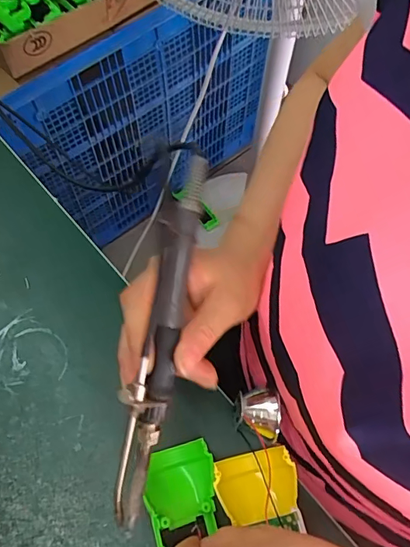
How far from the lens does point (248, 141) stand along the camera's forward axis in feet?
4.431

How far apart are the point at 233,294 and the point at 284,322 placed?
3.8 cm

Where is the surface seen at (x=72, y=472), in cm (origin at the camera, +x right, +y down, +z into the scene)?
(-9.1, 13.7, 30.1)

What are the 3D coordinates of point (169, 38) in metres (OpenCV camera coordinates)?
(-0.066, -0.440, 0.846)

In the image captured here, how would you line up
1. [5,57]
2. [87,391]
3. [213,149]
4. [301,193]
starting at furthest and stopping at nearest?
[213,149] → [5,57] → [87,391] → [301,193]

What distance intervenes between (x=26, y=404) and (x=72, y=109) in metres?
0.622

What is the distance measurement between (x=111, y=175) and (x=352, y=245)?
869 mm

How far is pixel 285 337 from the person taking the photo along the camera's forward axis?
0.238m

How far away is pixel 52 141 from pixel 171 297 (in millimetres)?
680

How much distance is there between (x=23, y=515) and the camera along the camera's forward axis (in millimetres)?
287

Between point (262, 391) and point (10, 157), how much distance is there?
31.5cm

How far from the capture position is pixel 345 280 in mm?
203

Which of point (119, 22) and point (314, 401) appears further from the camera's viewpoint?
point (119, 22)

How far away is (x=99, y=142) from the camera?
899 mm

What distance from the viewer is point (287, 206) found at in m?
0.256

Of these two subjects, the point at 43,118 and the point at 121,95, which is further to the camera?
the point at 121,95

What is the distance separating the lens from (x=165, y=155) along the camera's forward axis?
1083 millimetres

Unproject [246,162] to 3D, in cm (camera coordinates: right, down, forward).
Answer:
(12.2, -32.7, 132.2)

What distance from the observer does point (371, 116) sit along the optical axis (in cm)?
19.8

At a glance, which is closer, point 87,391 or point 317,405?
point 317,405

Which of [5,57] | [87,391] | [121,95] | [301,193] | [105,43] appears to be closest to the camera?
[301,193]

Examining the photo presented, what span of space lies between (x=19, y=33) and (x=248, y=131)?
0.789 metres

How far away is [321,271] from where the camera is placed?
0.216m
